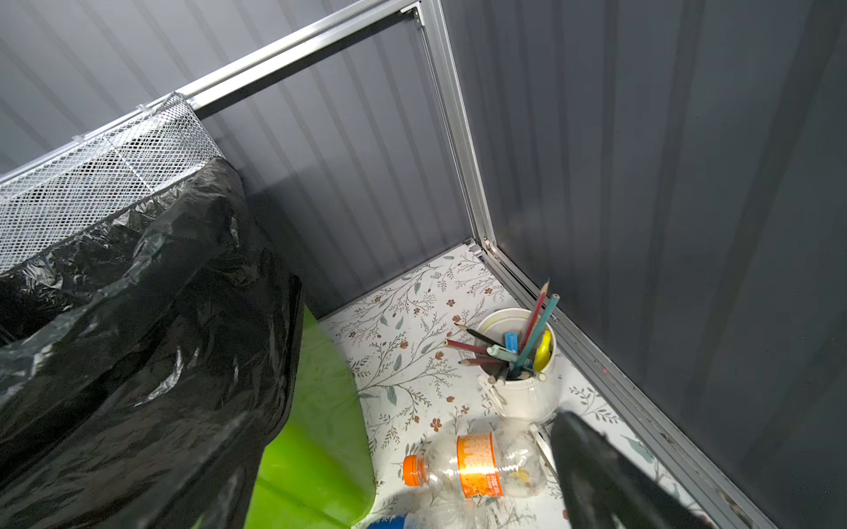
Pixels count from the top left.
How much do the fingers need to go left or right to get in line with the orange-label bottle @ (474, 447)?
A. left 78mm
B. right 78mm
B
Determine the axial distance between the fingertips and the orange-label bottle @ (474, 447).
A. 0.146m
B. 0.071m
A
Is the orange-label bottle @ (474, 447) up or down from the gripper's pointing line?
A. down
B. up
A
